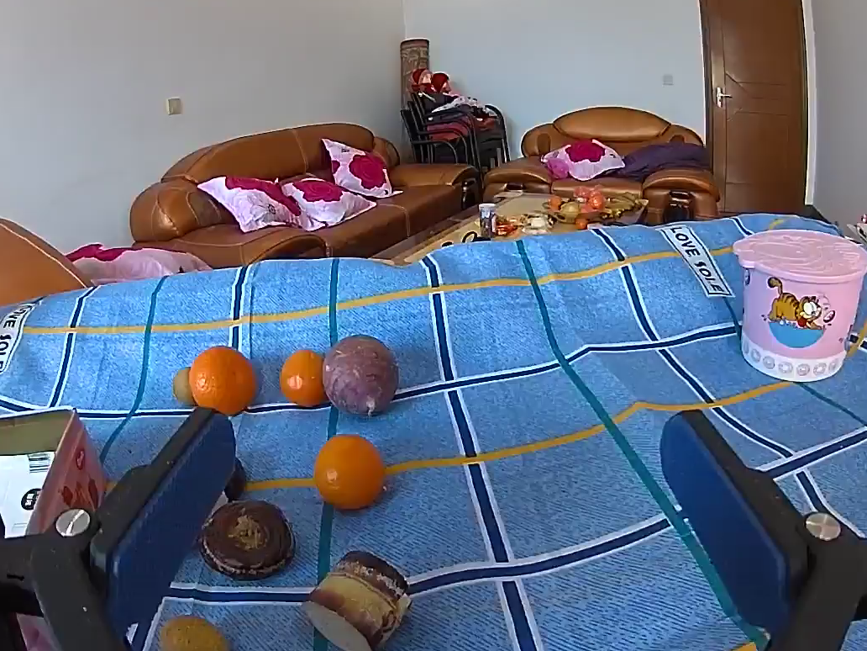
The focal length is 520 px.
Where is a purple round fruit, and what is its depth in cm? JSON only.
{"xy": [358, 365], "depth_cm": 29.4}
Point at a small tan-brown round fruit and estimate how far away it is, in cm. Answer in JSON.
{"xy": [195, 646], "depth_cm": 13.3}
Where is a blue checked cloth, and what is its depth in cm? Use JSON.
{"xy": [568, 634], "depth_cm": 15.2}
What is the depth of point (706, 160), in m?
3.19
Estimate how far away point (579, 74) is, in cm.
389.4
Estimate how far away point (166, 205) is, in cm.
216.0
